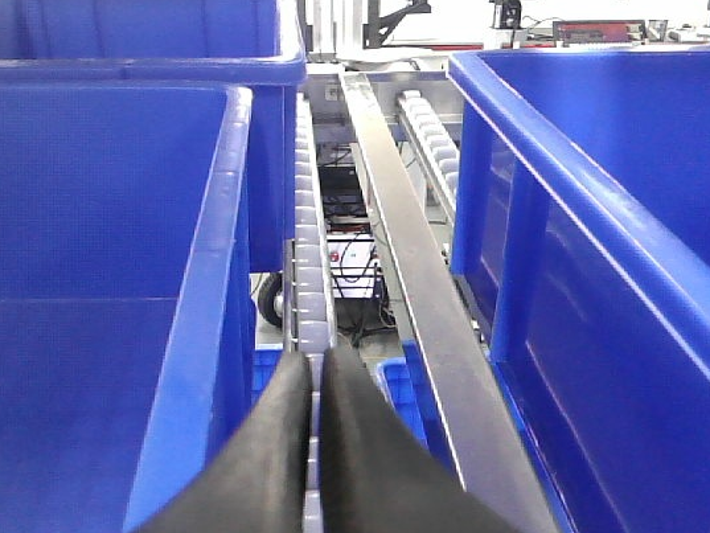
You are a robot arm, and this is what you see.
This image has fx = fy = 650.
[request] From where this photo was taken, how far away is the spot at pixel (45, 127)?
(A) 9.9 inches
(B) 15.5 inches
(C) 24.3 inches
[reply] (B)
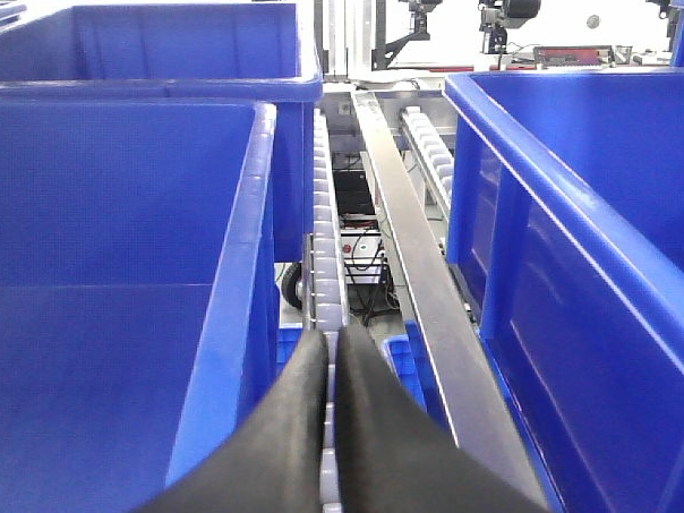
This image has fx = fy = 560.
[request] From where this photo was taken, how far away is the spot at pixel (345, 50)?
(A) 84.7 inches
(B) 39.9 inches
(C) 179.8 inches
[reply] (A)
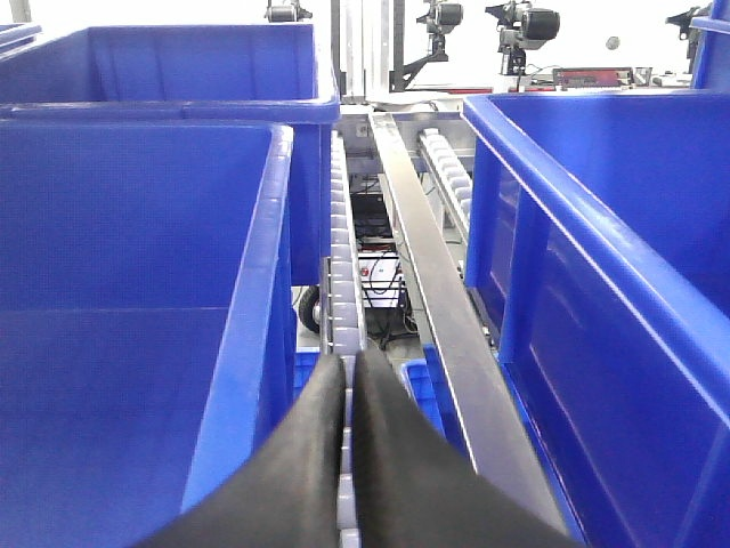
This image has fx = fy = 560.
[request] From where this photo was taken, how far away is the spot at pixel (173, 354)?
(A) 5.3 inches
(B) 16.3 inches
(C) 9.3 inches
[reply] (B)
